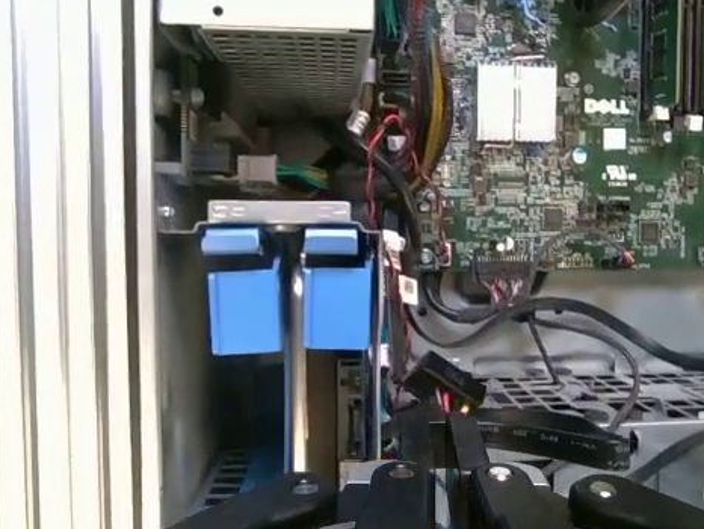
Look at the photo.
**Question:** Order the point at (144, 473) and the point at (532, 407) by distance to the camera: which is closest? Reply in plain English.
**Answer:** The point at (144, 473).

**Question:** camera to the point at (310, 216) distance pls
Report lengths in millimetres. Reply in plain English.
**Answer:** The camera is 189 millimetres from the point at (310, 216).

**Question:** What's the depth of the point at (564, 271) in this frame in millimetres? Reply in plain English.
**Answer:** Somewhere near 339 millimetres.

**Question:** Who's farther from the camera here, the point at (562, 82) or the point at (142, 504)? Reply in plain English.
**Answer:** The point at (562, 82), by depth.

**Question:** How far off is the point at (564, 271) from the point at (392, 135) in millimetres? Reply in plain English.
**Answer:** It's about 142 millimetres.

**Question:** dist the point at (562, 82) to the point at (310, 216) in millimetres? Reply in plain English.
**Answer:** They're about 206 millimetres apart.

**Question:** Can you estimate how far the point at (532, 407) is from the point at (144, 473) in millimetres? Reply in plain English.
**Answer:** I get 178 millimetres.

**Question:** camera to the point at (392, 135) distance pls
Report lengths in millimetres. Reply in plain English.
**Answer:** Roughly 267 millimetres.

